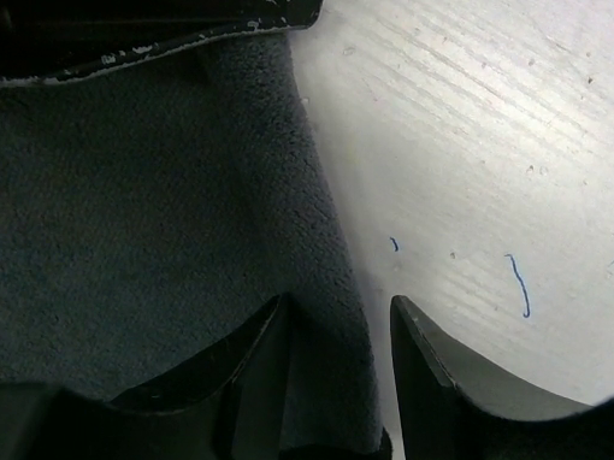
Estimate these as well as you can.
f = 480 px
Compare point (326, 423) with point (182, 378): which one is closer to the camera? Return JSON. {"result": "point (182, 378)"}
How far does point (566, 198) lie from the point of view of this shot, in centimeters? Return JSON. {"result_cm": 14.5}
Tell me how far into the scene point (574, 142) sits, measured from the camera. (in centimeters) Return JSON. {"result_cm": 14.1}
